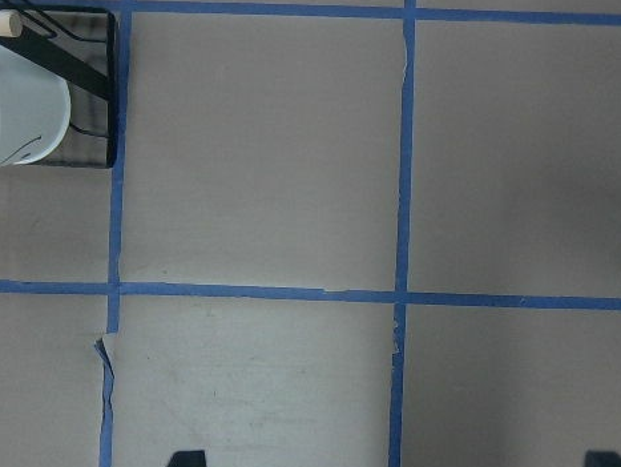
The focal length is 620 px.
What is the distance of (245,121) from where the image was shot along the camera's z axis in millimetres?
527

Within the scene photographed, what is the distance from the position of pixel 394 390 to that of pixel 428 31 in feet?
1.00

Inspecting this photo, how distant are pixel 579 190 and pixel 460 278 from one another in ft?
0.40

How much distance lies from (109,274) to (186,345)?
0.09 metres

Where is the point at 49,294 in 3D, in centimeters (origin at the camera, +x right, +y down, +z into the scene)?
(-22.0, 5.2, 53.3)

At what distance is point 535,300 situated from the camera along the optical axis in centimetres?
50.5

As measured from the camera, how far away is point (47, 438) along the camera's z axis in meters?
0.53

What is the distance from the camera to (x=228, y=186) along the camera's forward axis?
52.6 cm

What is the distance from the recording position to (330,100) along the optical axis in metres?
0.52

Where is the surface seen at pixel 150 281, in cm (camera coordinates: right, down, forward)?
(-13.4, 4.1, 52.8)

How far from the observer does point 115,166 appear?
53.3 cm

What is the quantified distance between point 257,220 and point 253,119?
0.09 meters

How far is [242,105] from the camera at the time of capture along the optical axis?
528mm

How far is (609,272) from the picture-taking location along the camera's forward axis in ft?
1.65

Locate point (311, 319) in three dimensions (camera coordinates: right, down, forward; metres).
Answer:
(0.001, 0.073, 0.517)

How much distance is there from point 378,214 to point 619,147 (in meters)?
0.21

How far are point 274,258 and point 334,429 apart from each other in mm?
151

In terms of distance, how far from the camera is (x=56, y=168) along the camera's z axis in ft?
1.76
